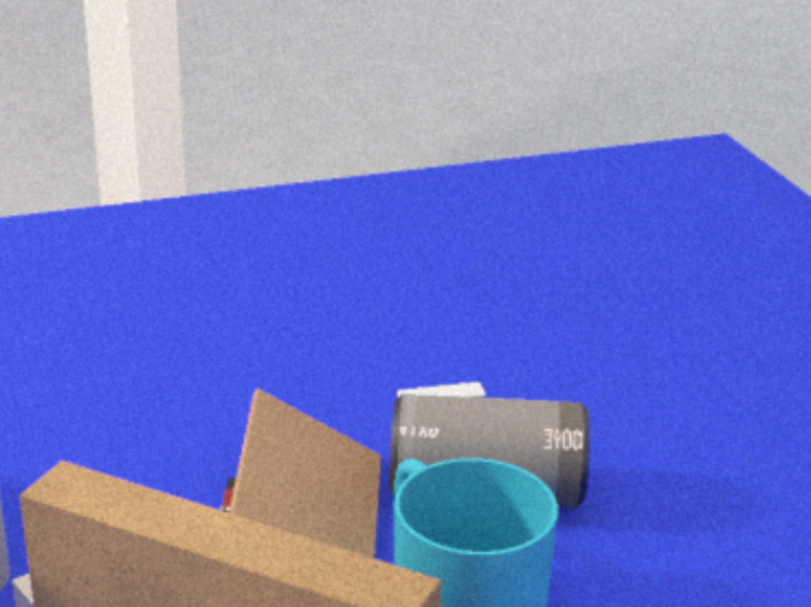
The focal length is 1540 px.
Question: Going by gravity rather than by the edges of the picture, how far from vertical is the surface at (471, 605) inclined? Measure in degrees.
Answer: 2

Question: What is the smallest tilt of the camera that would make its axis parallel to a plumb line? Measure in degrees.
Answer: 62

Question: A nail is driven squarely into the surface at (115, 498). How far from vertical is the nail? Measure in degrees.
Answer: 0

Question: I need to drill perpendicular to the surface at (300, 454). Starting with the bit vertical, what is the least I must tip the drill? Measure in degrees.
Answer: 31

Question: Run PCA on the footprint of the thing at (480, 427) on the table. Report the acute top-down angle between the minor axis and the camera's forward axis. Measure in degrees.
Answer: 3

